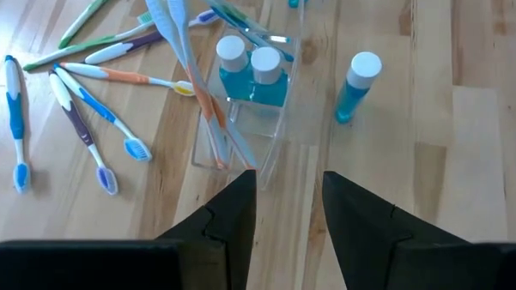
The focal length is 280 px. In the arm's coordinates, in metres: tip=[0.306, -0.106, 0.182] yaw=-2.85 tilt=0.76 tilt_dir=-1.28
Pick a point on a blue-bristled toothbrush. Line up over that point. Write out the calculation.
Blue-bristled toothbrush: pixel (21, 175)
Where the gripper would land: (272, 228)
Gap right in the image ≈ -0.265 m
Gap up in the image ≈ 0.051 m
Image right, in the arm's axes = (cos(yaw), sin(yaw)) = (cos(-2.85), sin(-2.85)) = (-0.958, -0.287)
Image up, in the arm's axes = (-sin(yaw), cos(yaw)) = (0.287, -0.958)
Move = gap right × image right + gap up × image up = -0.265 × (-0.958, -0.287) + 0.051 × (0.287, -0.958) = (0.269, 0.027) m
Goal = tip + move = (0.306, -0.106) + (0.269, 0.027) = (0.575, -0.079) m
Distance to move = √(0.269² + 0.027²) = 0.270 m
Lined up before moving (within 0.02 m)? 0.270 ≥ 0.02, so no
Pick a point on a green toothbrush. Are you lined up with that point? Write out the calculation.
Green toothbrush: pixel (94, 7)
Where the gripper would land: (272, 228)
Gap right in the image ≈ -0.229 m
Gap up in the image ≈ 0.271 m
Image right, in the arm's axes = (cos(yaw), sin(yaw)) = (cos(-2.85), sin(-2.85)) = (-0.958, -0.287)
Image up, in the arm's axes = (-sin(yaw), cos(yaw)) = (0.287, -0.958)
Move = gap right × image right + gap up × image up = -0.229 × (-0.958, -0.287) + 0.271 × (0.287, -0.958) = (0.297, -0.194) m
Goal = tip + move = (0.306, -0.106) + (0.297, -0.194) = (0.603, -0.300) m
Distance to move = √(0.297² + (-0.194)²) = 0.355 m
Lined up (within 0.02 m)? 0.355 ≥ 0.02, so no
